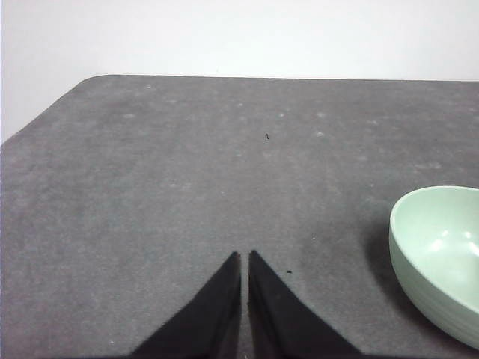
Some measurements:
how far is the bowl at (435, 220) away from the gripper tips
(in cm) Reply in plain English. The gap is 22.0 centimetres.
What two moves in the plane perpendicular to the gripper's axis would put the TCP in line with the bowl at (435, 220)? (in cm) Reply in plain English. It's 15.4 centimetres right and 5.8 centimetres down in the gripper's frame.
